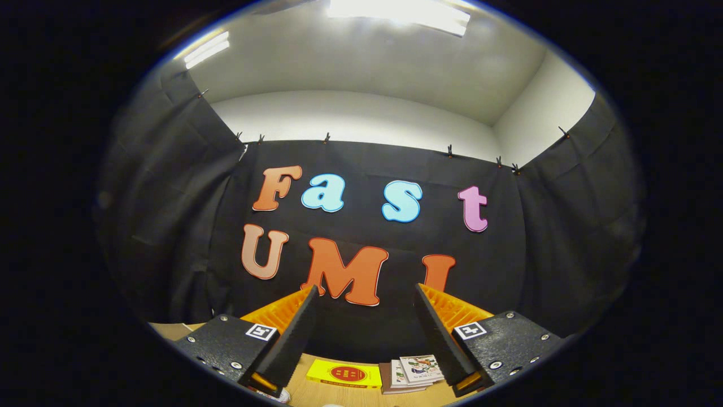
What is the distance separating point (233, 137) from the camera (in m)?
1.085

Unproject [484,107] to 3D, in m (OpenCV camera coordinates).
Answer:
(1.531, -1.548, 1.701)

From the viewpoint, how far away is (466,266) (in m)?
0.715

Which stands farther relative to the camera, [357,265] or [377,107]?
[377,107]

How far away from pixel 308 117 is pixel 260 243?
1739 millimetres

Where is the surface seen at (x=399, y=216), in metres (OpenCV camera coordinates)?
(0.141, 0.032, 0.834)

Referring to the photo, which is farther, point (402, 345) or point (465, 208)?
point (465, 208)

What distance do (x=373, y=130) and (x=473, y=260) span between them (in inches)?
66.41

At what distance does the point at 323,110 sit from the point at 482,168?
188.0cm

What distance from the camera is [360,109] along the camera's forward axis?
1.895 meters

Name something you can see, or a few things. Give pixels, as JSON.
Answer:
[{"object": "yellow card", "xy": [344, 374]}, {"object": "counter", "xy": [317, 395]}]

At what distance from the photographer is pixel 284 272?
78.3cm

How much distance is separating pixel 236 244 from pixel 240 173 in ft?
1.900

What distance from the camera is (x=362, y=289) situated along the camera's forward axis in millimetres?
716

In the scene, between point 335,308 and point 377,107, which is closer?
point 335,308

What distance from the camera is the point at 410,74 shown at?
1.567 m

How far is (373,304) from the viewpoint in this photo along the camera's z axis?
686 mm

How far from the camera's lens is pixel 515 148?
1.550 meters
